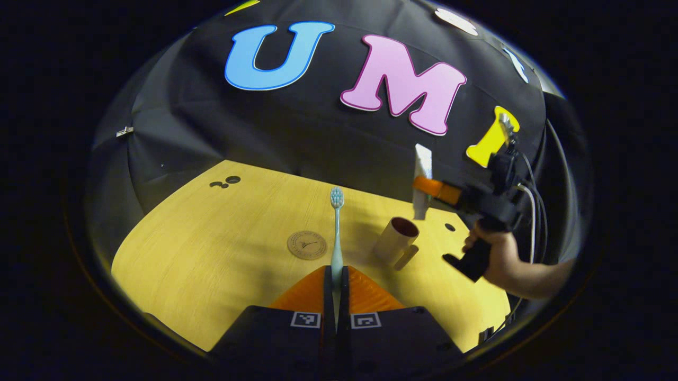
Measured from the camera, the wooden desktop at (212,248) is 25 centimeters away.
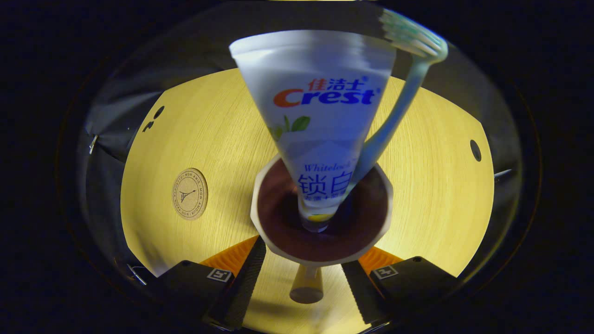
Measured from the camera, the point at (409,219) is 14 centimeters away.
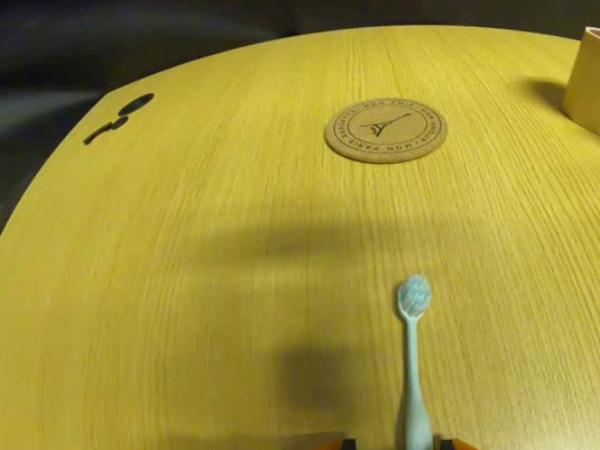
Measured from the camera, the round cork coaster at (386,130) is 25 centimeters away.
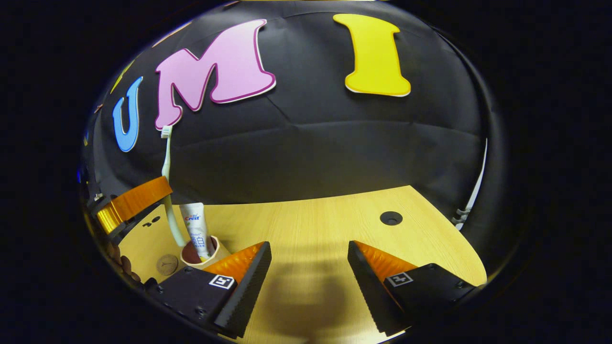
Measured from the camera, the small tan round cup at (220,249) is 18 centimeters away.
